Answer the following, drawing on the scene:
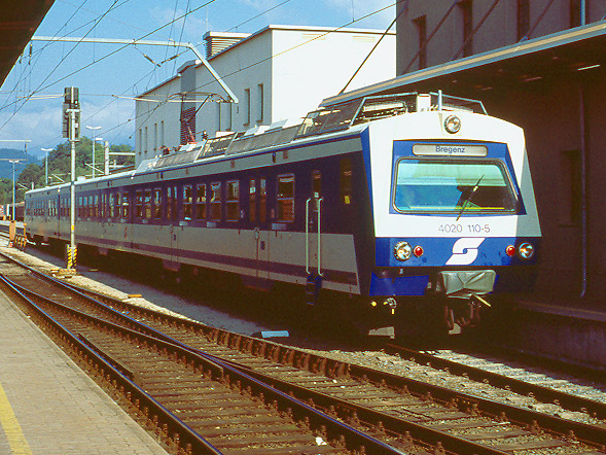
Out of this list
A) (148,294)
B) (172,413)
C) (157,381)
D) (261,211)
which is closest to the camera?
(172,413)

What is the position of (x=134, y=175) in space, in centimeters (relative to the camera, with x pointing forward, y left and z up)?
(2367, 451, 139)

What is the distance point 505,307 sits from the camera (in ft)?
40.2

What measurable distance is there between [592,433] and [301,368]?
4.48 metres

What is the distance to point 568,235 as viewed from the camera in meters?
15.9

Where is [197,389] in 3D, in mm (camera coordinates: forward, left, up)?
(9653, 1155, -1768)

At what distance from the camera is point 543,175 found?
16529mm

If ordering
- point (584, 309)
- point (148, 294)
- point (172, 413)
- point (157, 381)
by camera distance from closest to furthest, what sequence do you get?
point (172, 413)
point (157, 381)
point (584, 309)
point (148, 294)

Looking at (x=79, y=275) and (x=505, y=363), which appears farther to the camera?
(x=79, y=275)

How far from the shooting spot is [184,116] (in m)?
46.1

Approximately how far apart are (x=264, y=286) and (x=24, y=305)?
673 centimetres

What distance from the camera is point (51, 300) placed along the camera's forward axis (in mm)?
19511

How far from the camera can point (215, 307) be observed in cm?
1827

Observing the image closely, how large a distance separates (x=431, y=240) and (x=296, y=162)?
9.83ft

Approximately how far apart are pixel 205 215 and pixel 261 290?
317 centimetres

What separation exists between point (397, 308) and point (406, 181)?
1.76 m

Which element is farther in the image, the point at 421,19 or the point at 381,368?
the point at 421,19

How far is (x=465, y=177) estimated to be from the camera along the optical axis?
11.7 m

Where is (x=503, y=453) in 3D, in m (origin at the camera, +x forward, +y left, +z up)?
(6.56, -1.50, -1.69)

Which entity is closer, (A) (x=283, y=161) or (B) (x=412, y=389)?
(B) (x=412, y=389)

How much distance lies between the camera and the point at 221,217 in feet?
54.9

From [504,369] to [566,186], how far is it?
6.20m

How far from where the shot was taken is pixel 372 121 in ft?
37.5
